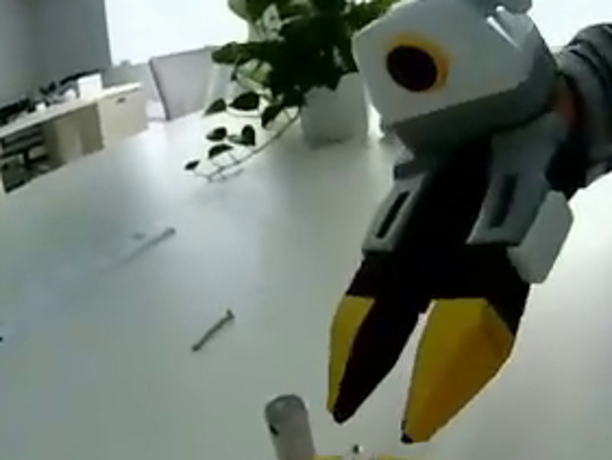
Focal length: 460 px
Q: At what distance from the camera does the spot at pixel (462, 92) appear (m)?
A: It's about 0.168 m away.
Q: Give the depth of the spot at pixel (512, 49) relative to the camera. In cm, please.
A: I'd say 15.3 cm.
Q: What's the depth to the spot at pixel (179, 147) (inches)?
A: Roughly 39.0 in.
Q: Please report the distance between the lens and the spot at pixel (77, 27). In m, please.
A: Its depth is about 4.043 m.
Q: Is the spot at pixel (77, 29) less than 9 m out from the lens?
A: Yep
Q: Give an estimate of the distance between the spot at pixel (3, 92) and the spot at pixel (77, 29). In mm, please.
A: Around 1171 mm.
